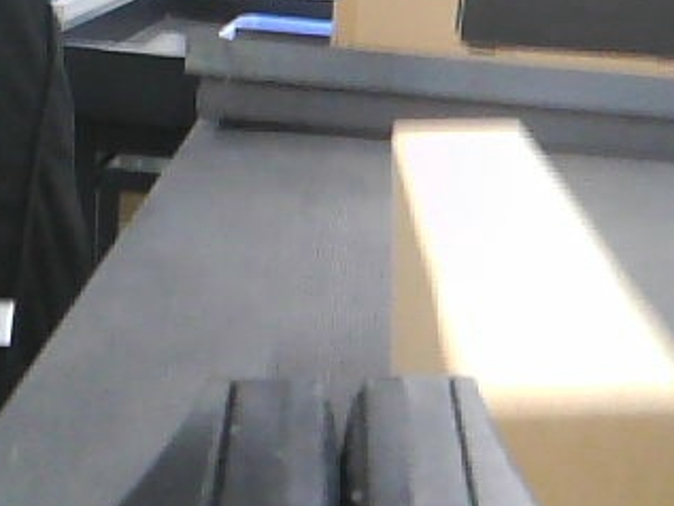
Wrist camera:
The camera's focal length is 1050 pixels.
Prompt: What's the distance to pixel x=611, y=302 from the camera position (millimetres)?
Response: 279mm

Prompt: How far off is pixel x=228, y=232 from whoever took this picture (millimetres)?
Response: 724mm

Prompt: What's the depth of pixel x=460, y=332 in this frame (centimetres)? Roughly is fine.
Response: 26cm

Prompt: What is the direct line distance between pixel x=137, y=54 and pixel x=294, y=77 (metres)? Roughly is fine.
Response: 0.47m

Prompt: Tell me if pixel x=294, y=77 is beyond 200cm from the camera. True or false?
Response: False

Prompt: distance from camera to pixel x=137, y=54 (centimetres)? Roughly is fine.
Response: 133cm

